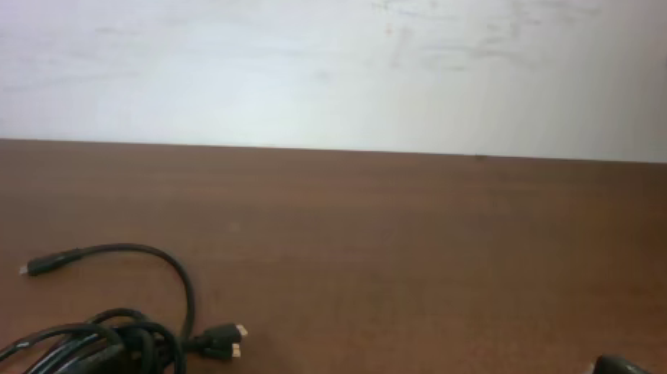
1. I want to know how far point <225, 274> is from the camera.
The estimated depth of point <225, 274> from the camera is 40.1 centimeters.
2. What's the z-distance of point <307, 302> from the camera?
Measured from the camera, point <307, 302> is 36.6 centimeters away.
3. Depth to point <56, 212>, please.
The distance between the camera and point <56, 212> comes out to 50.0 centimeters.
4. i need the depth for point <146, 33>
Point <146, 33> lies at roughly 59.5 centimeters from the camera.
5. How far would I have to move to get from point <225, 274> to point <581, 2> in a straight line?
A straight line from point <225, 274> to point <581, 2> would be 48.6 centimeters long.
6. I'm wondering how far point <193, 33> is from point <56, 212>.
Point <193, 33> lies at a distance from point <56, 212> of about 25.8 centimeters.
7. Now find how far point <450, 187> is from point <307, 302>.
Point <307, 302> and point <450, 187> are 24.9 centimeters apart.
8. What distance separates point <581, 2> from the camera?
The estimated depth of point <581, 2> from the camera is 52.0 centimeters.
